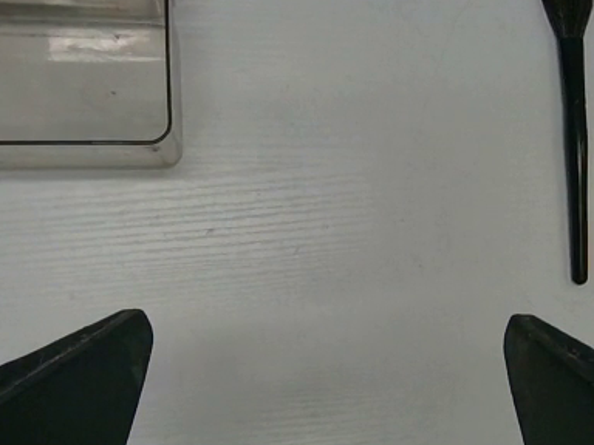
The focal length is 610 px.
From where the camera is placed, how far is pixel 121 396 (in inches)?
5.31

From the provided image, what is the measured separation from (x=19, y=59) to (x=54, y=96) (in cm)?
2.5

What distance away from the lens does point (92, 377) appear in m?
0.120

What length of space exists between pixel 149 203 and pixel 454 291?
16.7cm

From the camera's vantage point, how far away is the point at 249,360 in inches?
12.17

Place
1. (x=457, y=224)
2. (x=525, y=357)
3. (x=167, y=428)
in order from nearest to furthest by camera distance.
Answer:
1. (x=525, y=357)
2. (x=167, y=428)
3. (x=457, y=224)

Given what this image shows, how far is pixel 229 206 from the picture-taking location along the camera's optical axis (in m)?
0.316

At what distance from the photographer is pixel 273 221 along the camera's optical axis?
318mm

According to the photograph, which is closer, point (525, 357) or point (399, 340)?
point (525, 357)

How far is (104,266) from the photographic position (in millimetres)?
307

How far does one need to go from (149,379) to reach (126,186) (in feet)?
0.319

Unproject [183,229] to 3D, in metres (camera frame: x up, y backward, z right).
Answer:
(-0.004, -0.313, -0.057)

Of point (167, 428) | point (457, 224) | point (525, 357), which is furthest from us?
point (457, 224)

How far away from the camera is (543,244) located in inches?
13.04

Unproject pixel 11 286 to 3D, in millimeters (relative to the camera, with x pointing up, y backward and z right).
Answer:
(-31, -302, -137)

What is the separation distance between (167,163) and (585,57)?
0.805 feet

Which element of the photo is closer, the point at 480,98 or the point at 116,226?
the point at 116,226

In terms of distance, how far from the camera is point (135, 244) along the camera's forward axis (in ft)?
1.017

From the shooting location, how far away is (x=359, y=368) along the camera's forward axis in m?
0.314

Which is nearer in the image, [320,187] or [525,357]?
[525,357]

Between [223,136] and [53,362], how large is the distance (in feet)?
0.728

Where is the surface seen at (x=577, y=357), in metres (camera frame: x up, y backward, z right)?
(-0.025, -0.105, 0.051)
